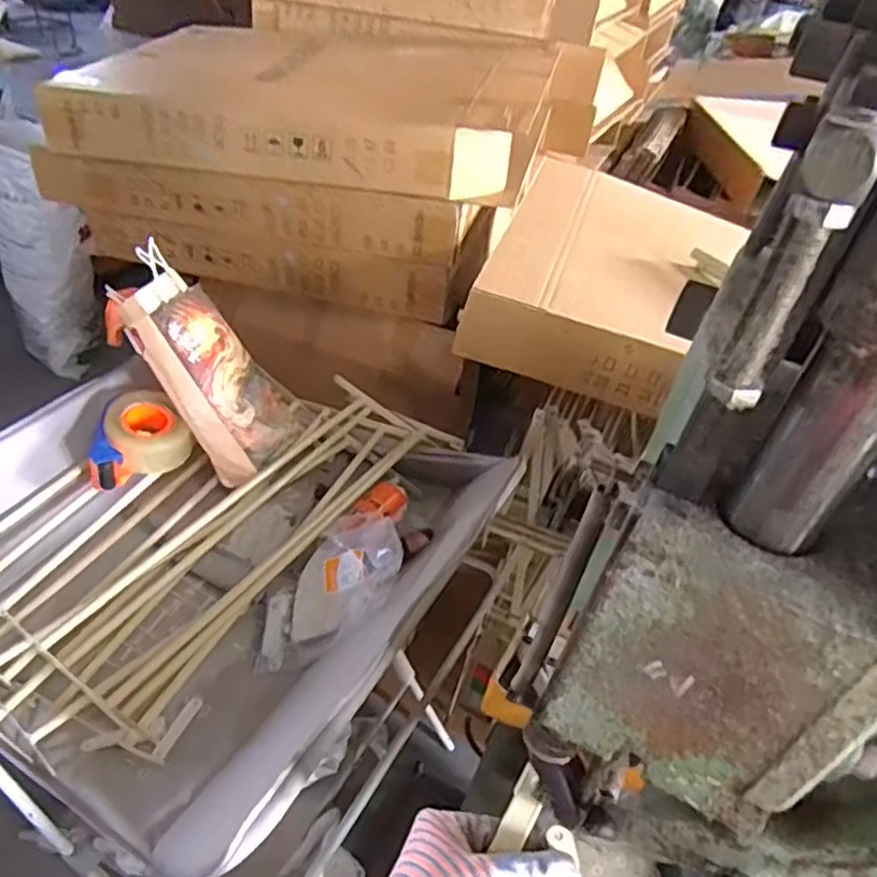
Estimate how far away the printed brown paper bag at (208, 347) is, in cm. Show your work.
Edges: (135, 248), (300, 432)
Actual size ≈ 37.5 cm
Apparent size = √((300 - 135)² + (432 - 248)²) = 247 px
Focal length ≈ 700 px
Depth = focal length × actual size / apparent size = 700 × 37.5 / 247 = 106.3 cm
